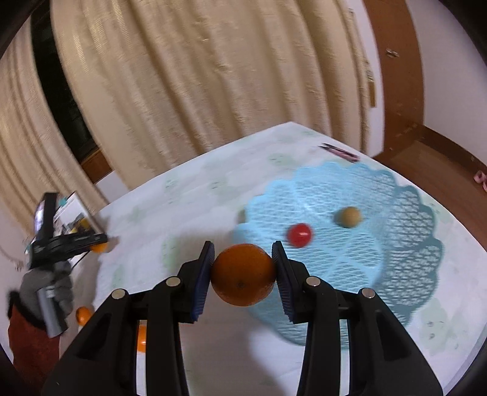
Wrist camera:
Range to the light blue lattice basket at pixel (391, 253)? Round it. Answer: 15 cm from the camera.
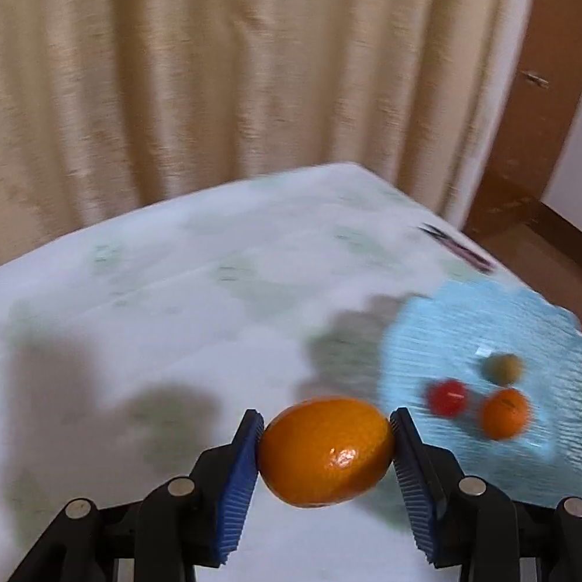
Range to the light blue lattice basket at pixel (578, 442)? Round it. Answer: 22 cm from the camera.
